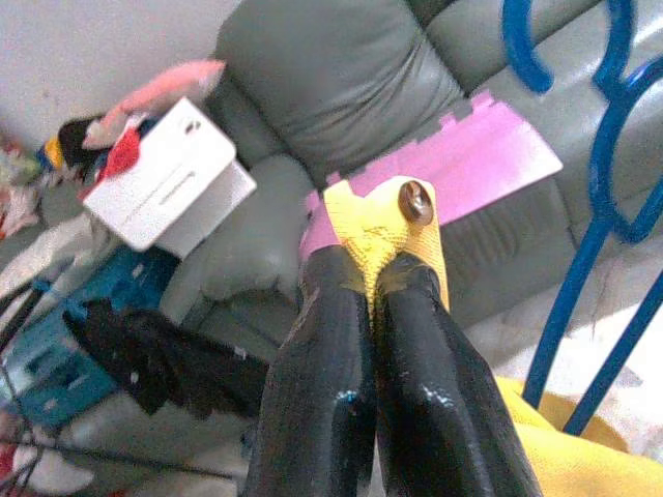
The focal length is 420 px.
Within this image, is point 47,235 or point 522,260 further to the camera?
point 47,235

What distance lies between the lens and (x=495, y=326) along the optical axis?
3.381 ft

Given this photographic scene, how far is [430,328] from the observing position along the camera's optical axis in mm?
66

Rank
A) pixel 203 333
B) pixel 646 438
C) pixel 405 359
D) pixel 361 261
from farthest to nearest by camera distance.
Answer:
pixel 203 333
pixel 646 438
pixel 361 261
pixel 405 359

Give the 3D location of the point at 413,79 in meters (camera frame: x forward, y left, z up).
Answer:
(1.173, -0.226, 0.483)

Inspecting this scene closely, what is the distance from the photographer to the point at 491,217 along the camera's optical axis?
0.79 meters

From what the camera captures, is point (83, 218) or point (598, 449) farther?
point (83, 218)

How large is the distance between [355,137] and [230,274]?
0.56 m

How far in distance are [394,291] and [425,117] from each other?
1192 mm

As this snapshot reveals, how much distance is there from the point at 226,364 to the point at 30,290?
37.2cm

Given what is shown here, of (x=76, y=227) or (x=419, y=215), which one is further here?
(x=76, y=227)

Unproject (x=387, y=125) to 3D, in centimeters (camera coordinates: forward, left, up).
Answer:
(119.1, -15.5, 35.6)

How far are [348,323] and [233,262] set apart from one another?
0.89m

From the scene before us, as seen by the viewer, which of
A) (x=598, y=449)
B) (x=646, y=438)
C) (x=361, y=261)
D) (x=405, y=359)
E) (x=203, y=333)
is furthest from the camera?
(x=203, y=333)

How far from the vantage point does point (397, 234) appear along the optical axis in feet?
0.33

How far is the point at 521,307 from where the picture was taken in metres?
1.02

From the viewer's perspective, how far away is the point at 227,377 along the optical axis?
78.5cm

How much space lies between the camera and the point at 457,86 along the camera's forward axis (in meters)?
1.19

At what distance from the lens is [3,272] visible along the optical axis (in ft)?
3.88

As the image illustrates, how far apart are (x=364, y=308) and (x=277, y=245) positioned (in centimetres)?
89.1

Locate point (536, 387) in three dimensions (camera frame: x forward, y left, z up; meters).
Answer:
(0.228, -0.111, -0.076)

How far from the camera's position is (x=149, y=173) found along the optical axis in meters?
1.05

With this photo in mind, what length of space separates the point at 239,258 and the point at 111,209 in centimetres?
38.1
